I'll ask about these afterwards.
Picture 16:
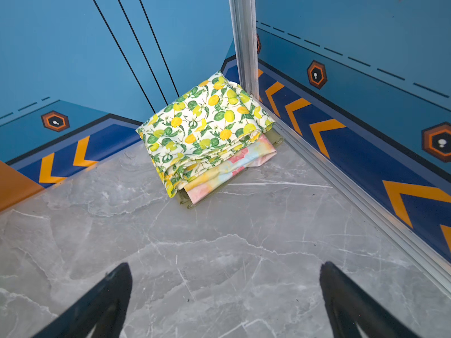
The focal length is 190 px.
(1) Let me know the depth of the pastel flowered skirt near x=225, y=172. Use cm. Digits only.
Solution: 33.2
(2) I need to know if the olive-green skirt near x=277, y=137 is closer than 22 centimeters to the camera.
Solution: no
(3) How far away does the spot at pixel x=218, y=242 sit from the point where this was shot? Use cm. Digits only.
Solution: 30.6
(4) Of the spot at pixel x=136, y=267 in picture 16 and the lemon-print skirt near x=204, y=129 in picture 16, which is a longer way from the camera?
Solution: lemon-print skirt near x=204, y=129 in picture 16
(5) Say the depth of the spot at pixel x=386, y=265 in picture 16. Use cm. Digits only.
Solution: 24.8
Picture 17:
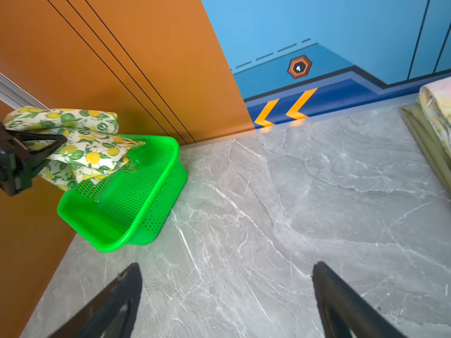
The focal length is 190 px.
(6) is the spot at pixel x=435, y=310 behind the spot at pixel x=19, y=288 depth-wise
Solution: no
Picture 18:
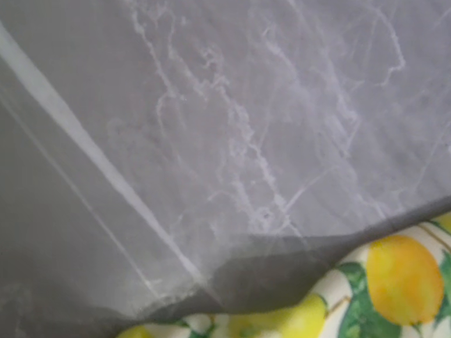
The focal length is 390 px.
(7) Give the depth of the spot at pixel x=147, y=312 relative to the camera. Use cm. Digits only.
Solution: 9.7
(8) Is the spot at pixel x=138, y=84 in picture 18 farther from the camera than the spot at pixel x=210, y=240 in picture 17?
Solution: no
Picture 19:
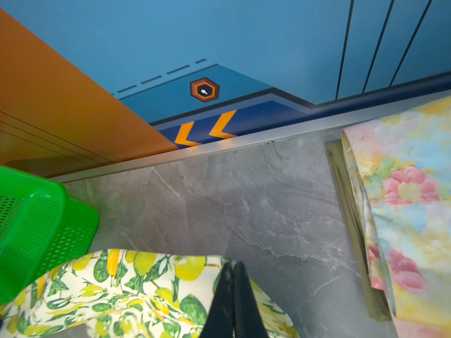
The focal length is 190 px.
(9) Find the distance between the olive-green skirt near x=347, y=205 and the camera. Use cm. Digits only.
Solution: 24.0
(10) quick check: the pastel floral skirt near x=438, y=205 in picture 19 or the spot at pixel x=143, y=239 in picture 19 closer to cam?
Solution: pastel floral skirt near x=438, y=205 in picture 19
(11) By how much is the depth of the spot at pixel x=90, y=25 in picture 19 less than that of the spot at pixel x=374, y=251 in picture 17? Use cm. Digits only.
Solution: 6.5
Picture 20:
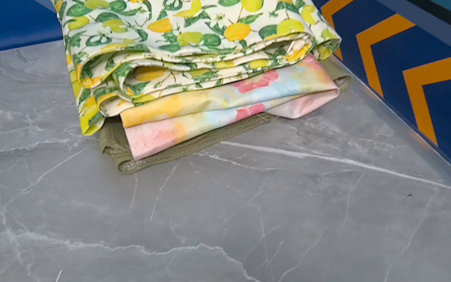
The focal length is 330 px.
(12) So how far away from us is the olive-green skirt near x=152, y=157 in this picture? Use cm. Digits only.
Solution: 26.8
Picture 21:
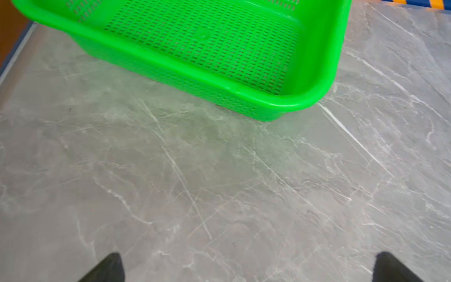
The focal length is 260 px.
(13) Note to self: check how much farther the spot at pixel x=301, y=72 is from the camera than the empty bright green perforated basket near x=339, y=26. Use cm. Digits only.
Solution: 5.5
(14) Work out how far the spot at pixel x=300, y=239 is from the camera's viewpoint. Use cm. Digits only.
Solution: 28.6
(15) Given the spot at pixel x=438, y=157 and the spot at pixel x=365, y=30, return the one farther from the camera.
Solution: spot at pixel x=365, y=30
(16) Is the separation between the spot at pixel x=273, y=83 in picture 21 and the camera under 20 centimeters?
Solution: no
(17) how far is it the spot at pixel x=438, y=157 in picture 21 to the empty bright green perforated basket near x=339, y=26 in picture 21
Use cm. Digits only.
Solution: 21.9
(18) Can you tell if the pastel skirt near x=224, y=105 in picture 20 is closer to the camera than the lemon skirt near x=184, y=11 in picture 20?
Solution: yes
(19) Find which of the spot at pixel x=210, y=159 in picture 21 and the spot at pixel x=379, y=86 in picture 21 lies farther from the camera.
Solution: spot at pixel x=379, y=86 in picture 21
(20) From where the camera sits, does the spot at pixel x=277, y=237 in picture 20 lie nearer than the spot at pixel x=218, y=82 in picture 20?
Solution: yes
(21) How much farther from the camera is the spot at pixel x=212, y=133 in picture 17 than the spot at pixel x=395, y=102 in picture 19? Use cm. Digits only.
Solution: 28.9
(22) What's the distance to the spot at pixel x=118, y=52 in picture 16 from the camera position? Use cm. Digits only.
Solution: 37.5
